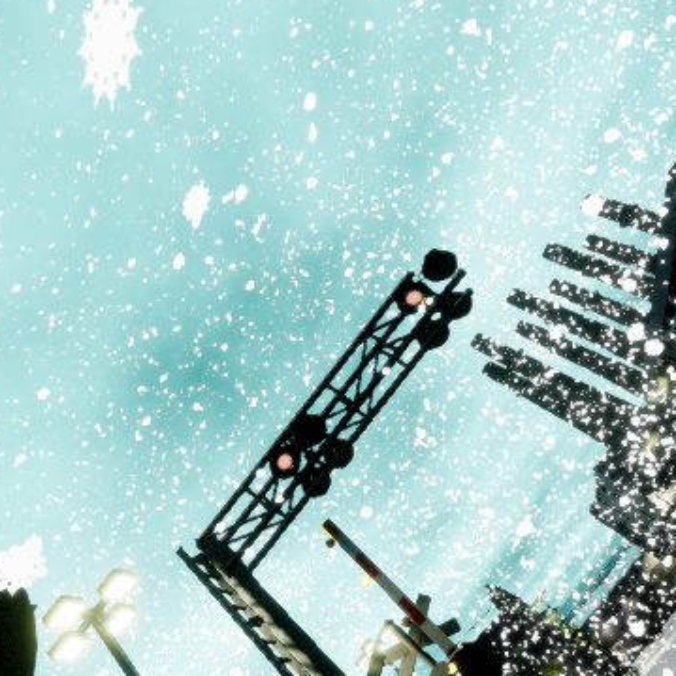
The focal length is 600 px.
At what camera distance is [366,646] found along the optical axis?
27.9 metres

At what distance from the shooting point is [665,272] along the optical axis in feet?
110

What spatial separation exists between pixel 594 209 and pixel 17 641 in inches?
202

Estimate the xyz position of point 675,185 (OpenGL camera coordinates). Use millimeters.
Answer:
(13389, 5916, -28302)

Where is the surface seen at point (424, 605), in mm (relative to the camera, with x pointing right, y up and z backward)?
(1631, -5384, -11836)

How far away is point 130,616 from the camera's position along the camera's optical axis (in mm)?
13074

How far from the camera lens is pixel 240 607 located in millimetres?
11590

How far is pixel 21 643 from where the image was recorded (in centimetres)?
183

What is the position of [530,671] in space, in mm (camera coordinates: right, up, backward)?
(18631, -33640, -60279)

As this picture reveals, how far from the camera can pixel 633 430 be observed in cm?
7615

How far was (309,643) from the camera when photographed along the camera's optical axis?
10634 mm

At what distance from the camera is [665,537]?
270 feet

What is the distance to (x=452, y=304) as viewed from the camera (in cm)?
1390
